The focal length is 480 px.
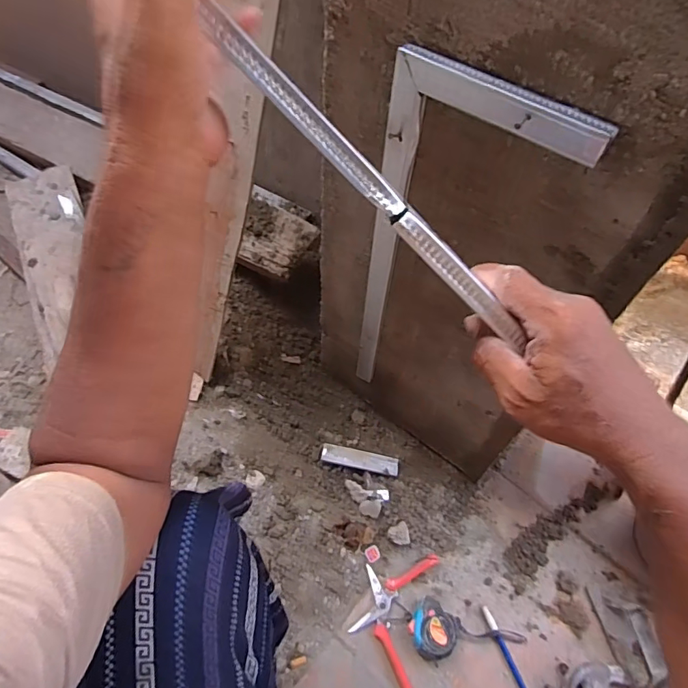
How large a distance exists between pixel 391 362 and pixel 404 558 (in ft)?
1.069

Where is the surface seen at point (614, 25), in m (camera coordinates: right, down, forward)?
(0.175, -0.206, 0.313)

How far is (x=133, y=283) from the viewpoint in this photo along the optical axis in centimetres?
29.1

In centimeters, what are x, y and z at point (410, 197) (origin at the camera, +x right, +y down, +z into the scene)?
(7.1, -15.5, 51.1)

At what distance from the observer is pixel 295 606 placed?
0.741 meters

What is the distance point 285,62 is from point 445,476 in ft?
2.495

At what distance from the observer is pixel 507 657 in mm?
741

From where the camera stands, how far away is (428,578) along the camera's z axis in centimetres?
79.1

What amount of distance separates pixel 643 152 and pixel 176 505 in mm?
452

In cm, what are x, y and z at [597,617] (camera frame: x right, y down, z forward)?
(40.6, 43.9, 77.6)

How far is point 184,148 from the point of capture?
26.4 cm

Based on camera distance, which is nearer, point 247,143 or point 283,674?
point 247,143

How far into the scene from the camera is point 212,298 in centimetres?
76.3

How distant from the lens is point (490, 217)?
47.0 centimetres

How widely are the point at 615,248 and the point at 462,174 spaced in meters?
0.151

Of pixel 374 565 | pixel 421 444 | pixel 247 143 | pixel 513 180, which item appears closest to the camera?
pixel 513 180

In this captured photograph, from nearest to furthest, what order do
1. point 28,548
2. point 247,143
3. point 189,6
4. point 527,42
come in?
point 189,6 → point 28,548 → point 527,42 → point 247,143

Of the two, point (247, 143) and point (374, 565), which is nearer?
point (247, 143)

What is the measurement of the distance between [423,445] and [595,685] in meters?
0.420

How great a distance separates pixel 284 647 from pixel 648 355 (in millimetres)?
976

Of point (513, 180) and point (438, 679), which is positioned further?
point (438, 679)

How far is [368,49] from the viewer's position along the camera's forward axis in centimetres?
43.5

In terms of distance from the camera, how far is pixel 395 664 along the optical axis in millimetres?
725
